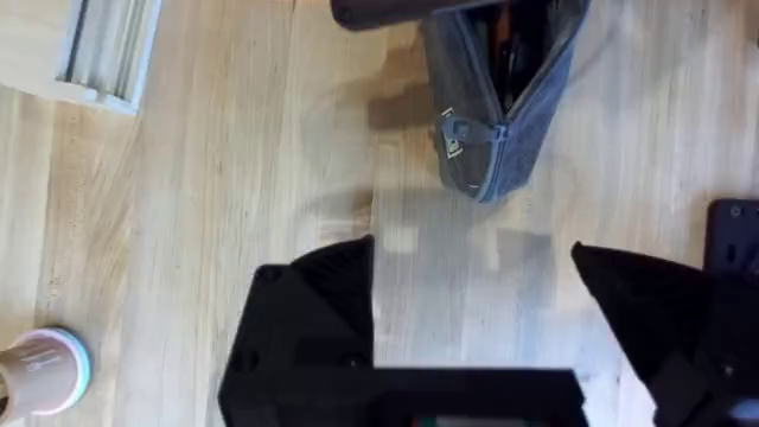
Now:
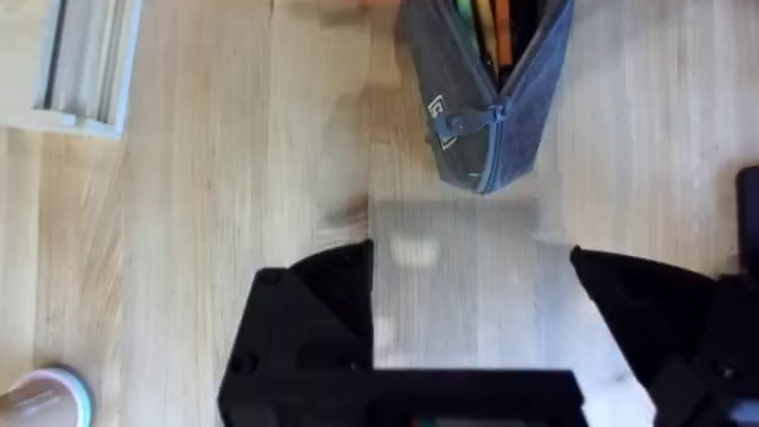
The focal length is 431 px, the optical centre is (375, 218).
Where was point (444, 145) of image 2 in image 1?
[449, 154]
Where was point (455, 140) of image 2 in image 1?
[461, 151]
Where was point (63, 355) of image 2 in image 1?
[64, 316]
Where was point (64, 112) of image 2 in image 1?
[86, 86]
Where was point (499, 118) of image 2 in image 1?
[502, 137]
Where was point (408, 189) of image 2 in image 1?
[410, 189]
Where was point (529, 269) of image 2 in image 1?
[515, 274]
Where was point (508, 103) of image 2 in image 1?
[511, 126]
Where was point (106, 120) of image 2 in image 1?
[123, 96]
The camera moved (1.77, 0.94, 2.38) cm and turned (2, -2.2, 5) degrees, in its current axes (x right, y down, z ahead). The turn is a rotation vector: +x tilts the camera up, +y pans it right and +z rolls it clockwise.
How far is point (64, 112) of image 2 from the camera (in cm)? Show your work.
Match in image 1: (86, 86)
Lens distortion: small
Corrected for the turn = (86, 86) rotated by (-2, 2.2, -5) degrees = (102, 129)
Disparity in x = 102 - 64 = 38 px
Pixels from centre = 102 - 375 = -273 px
Depth = (focal length * move right - pixels from centre * move ahead) / disparity = (431 * 1.77 - (-273) * 2.38) / 38 = (762.87 - (-649.74)) / 38 = 1412.61 / 38 = 37.2 cm
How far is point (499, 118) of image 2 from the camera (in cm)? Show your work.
Match in image 1: (502, 137)
Lens distortion: small
Corrected for the turn = (502, 137) rotated by (-2, 2.2, -5) degrees = (512, 140)
Disparity in y = 140 - 118 = 22 px
Pixels from centre = 140 - 218 = -78 px
Depth = (focal length * move down - pixels from centre * move ahead) / disparity = (431 * 0.94 - (-78) * 2.38) / 22 = (405.14 - (-185.64)) / 22 = 590.78 / 22 = 26.9 cm
